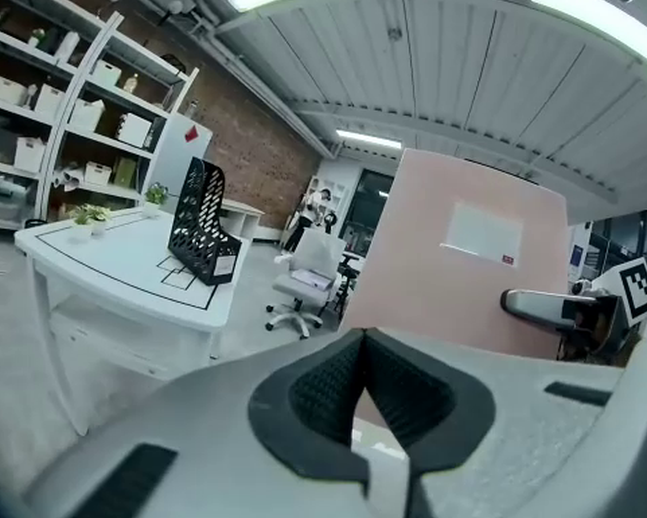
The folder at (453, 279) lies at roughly 0.183 meters from the camera.
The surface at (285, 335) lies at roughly 1.836 meters from the camera.
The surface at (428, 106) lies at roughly 2.050 meters from the camera.
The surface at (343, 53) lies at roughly 1.702 meters from the camera.
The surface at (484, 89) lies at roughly 1.273 meters from the camera.
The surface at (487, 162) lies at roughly 2.552 meters from the camera.
